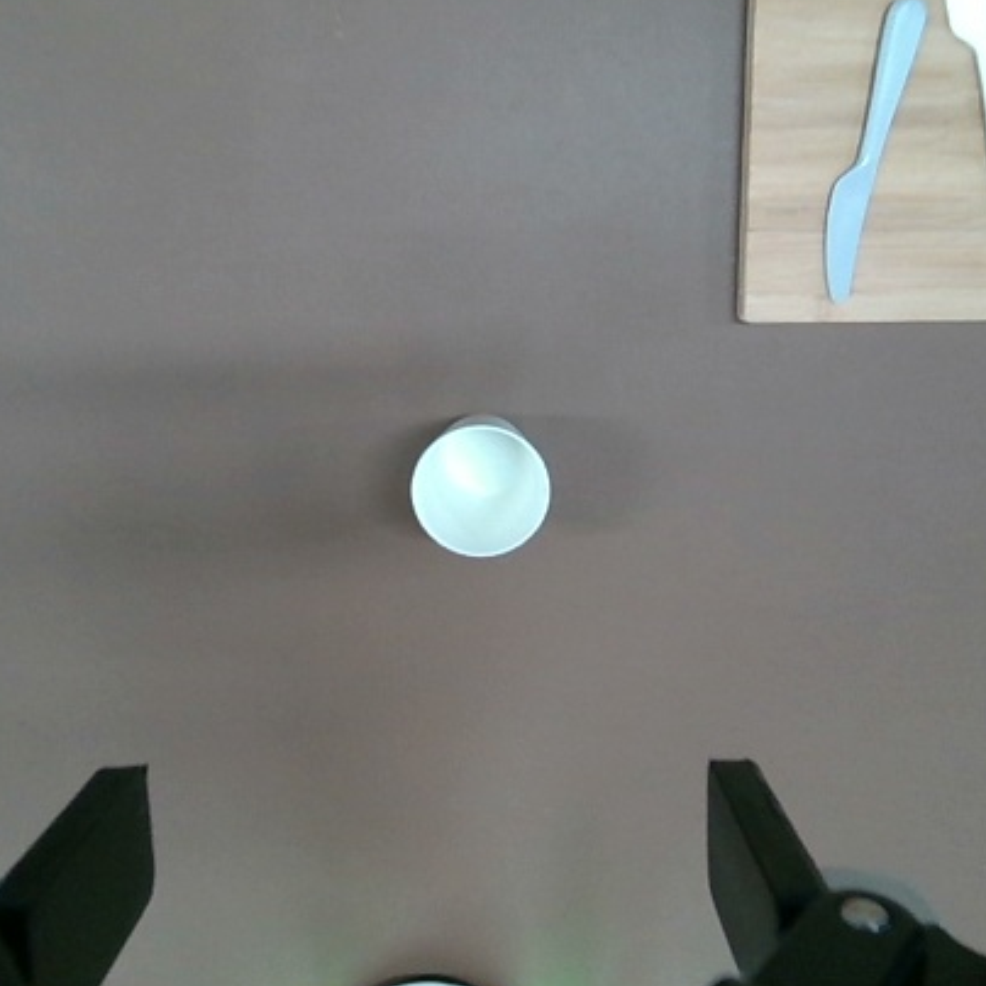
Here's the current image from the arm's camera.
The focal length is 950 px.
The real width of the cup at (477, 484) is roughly 8.0 centimetres.
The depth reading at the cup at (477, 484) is 58.6 centimetres.
